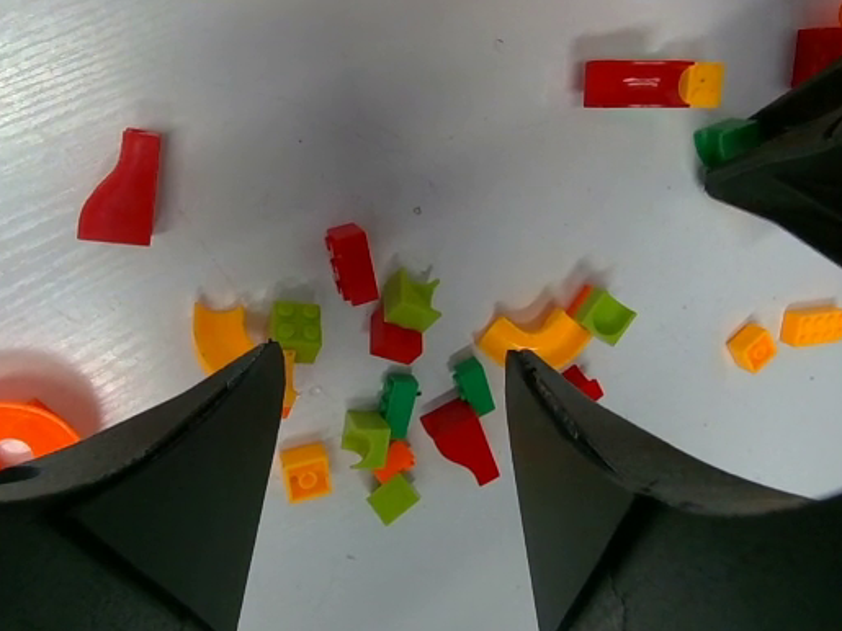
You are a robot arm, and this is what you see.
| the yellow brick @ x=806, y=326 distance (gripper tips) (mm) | 243 |
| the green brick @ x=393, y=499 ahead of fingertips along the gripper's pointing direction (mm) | 8 |
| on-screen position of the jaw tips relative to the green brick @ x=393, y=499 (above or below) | above |
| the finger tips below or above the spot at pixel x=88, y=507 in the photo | above |
